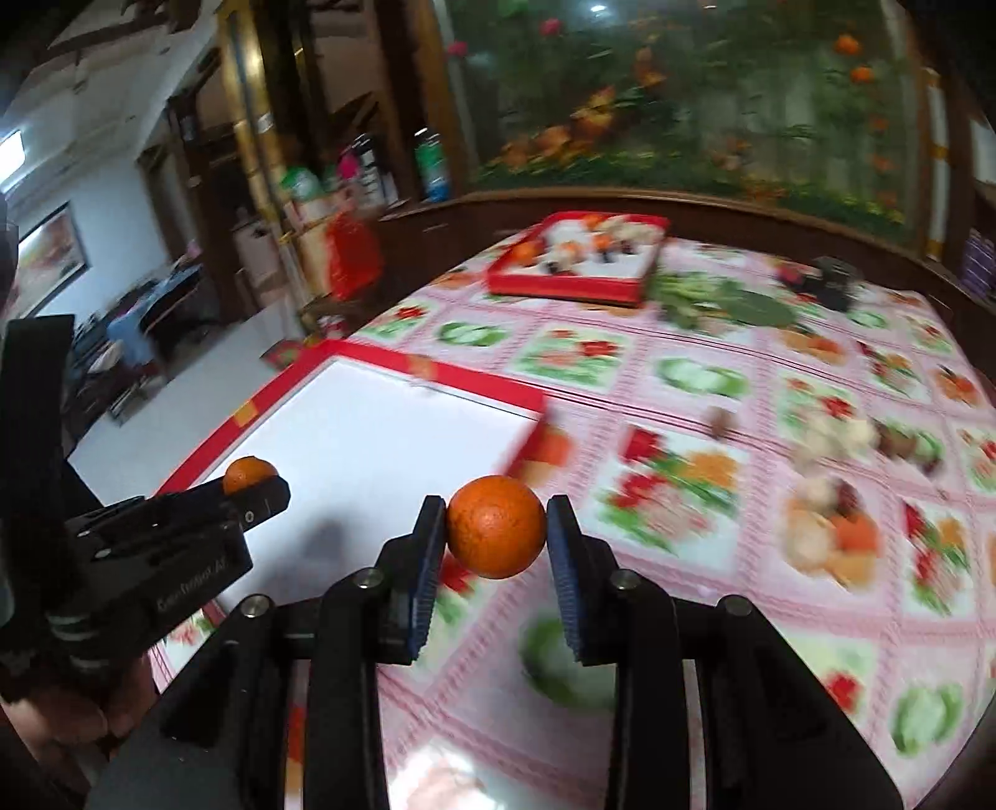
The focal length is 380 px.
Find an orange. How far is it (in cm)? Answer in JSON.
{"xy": [496, 518], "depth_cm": 10.9}
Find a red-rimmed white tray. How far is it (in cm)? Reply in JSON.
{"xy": [603, 282], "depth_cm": 39.1}
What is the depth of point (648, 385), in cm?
29.9
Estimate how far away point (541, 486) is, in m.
0.24
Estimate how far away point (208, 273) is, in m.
2.74
